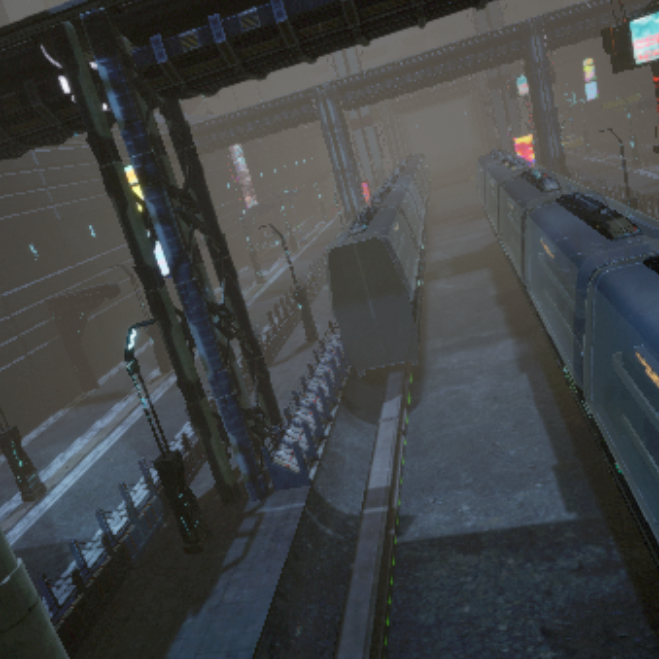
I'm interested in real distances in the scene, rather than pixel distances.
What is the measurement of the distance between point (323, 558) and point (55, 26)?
13.2 m

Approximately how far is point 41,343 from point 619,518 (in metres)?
25.5

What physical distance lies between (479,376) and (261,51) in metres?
14.0

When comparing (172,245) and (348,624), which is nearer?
(348,624)

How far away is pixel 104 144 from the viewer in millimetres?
13890

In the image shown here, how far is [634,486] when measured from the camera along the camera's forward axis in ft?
32.1

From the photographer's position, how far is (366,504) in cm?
1544

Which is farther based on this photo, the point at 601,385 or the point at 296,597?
the point at 296,597

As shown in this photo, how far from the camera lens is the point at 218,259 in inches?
672

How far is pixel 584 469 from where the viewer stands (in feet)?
51.1

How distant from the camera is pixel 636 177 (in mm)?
45722

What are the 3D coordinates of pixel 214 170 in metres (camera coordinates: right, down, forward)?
(-10.17, -14.19, 55.22)

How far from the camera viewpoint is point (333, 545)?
1497cm

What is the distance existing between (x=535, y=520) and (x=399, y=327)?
9.33 metres

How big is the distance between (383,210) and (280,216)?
42.6 meters

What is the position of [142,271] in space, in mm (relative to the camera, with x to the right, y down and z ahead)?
(-4391, -1384, 14681)

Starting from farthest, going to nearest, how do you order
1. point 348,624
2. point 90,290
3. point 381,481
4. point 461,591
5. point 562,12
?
point 562,12, point 90,290, point 381,481, point 461,591, point 348,624

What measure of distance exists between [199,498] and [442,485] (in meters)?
6.69

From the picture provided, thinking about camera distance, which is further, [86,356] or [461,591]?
[86,356]

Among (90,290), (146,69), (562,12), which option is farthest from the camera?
(562,12)

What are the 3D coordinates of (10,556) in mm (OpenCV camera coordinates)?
(-4577, 3261, 9003)

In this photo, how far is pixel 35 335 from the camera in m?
28.9

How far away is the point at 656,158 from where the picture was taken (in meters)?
51.8
